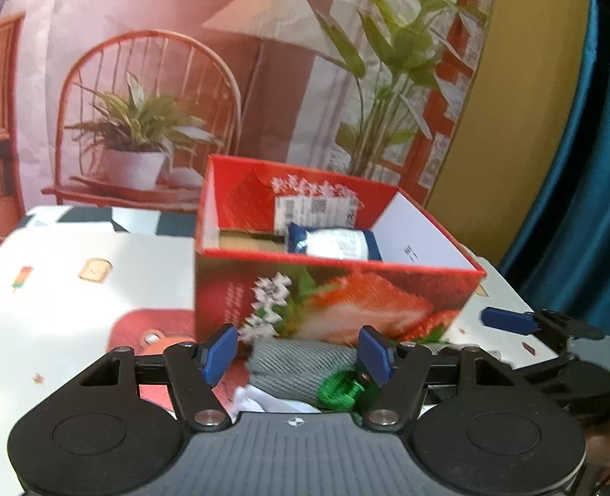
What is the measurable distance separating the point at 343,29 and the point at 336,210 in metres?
0.374

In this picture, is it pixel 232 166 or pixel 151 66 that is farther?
pixel 151 66

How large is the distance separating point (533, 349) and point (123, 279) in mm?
660

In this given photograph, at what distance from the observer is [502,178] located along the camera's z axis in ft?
2.084

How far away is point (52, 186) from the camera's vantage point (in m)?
0.480

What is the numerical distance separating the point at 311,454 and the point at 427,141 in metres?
0.730

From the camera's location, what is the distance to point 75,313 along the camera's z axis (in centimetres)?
24.5

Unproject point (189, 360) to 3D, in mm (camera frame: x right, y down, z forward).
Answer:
(-36, 35, 83)

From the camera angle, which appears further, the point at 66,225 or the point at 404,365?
the point at 66,225

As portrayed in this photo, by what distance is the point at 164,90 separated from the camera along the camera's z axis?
1.494 feet

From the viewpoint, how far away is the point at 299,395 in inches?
8.51

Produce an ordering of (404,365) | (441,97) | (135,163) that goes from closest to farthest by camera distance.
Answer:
1. (404,365)
2. (135,163)
3. (441,97)

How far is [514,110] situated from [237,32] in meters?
0.667

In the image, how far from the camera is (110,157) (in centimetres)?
49.6

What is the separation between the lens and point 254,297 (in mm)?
227

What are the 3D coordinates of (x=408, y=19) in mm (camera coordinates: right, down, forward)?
(224, -488, 458)

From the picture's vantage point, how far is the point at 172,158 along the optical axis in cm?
54.0

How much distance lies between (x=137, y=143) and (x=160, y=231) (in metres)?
0.234

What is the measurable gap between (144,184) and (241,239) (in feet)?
0.986

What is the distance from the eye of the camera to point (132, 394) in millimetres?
59

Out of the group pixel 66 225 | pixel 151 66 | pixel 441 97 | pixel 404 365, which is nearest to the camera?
pixel 404 365

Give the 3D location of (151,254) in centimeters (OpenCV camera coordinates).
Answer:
(-21.0, 0.7, 36.5)

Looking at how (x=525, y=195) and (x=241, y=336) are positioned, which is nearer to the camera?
(x=241, y=336)
